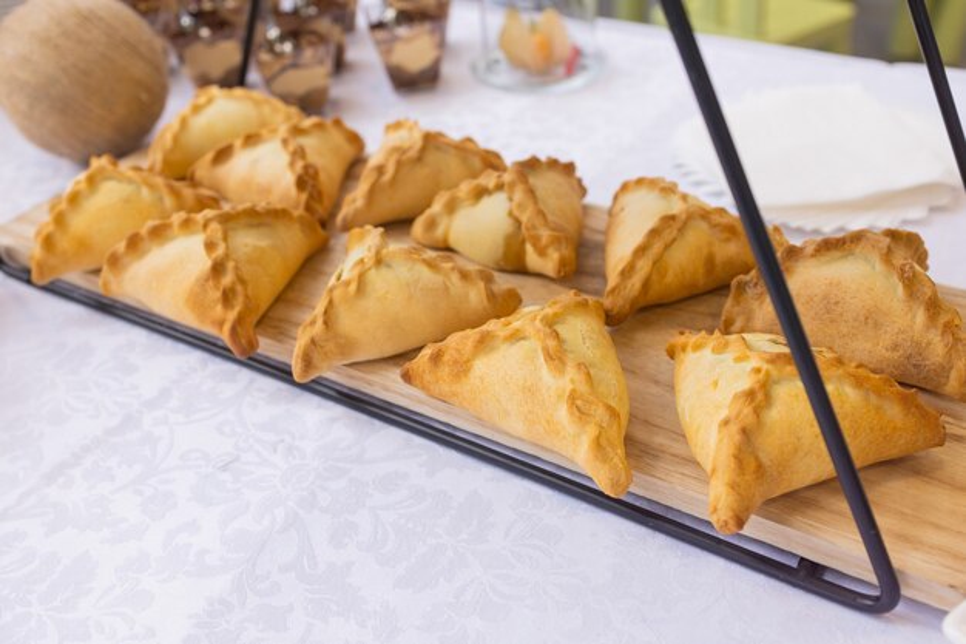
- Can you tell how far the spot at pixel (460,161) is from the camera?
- Roughly 31.9 inches.
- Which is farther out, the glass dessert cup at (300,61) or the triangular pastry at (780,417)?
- The glass dessert cup is the more distant one.
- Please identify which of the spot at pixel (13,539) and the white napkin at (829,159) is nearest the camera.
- I'd say the spot at pixel (13,539).
